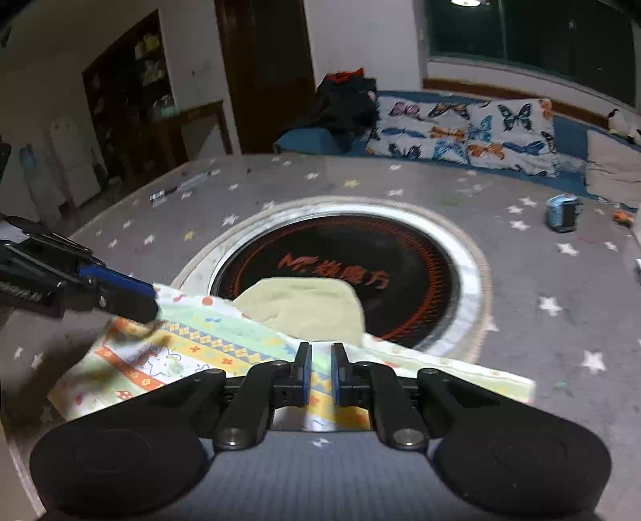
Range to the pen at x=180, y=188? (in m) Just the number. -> 0.57
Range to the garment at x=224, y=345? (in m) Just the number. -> 0.19
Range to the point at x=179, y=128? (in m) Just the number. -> 2.68
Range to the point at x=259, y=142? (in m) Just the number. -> 2.54
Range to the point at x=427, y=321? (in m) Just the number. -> 0.23
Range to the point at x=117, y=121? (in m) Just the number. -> 3.01
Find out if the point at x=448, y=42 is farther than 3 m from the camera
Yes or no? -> no
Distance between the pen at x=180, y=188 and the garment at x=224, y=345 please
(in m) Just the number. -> 0.50
